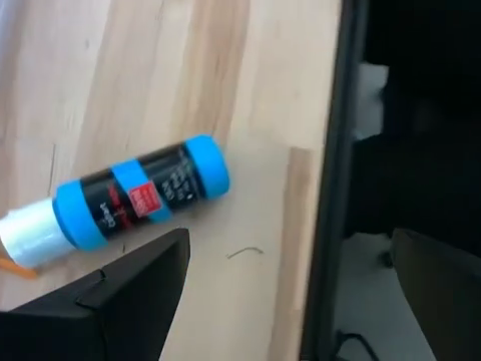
The physical width of the blue-banded dark paint bottle at pixel <130, 196> comes out to 3 centimetres.
From the viewpoint of this photo, the blue-banded dark paint bottle at pixel <130, 196> is 15 centimetres away.
